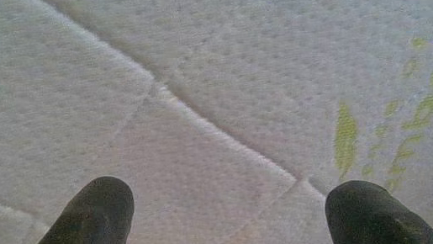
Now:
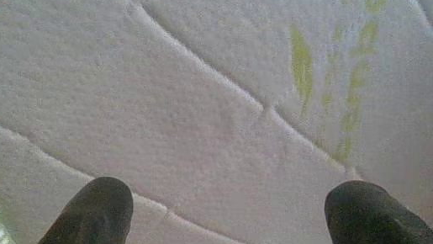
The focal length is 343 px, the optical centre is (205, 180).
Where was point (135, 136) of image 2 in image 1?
[151, 210]
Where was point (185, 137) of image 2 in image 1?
[206, 209]
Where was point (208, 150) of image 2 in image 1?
[231, 220]
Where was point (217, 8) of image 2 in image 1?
[255, 87]
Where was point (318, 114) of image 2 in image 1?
hidden
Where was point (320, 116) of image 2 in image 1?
hidden
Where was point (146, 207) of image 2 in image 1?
out of view
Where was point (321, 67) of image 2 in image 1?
[367, 141]
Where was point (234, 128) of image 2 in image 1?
[262, 200]
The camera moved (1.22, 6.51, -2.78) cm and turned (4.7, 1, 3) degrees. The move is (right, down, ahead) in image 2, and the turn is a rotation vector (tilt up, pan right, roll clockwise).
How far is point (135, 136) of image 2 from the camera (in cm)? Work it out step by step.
Same point in image 1: (151, 210)
Lens distortion: small
With the camera's turn undone = (151, 210) rotated by (-4.7, -1, -3) degrees = (147, 242)
Disparity in y = 242 - 136 = 106 px
Pixels from centre = 242 - 180 = 62 px
Depth = (focal length * move down - pixels from centre * move ahead) / disparity = (343 * 6.51 - 62 * (-2.78)) / 106 = (2232.93 - (-172.36)) / 106 = 2405.29 / 106 = 22.7 cm
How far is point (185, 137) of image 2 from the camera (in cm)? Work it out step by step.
Same point in image 1: (206, 209)
Lens distortion: small
With the camera's turn undone = (206, 209) rotated by (-4.7, -1, -3) degrees = (202, 238)
Disparity in y = 238 - 137 = 101 px
Pixels from centre = 238 - 180 = 58 px
Depth = (focal length * move down - pixels from centre * move ahead) / disparity = (343 * 6.51 - 58 * (-2.78)) / 101 = (2232.93 - (-161.24)) / 101 = 2394.17 / 101 = 23.7 cm
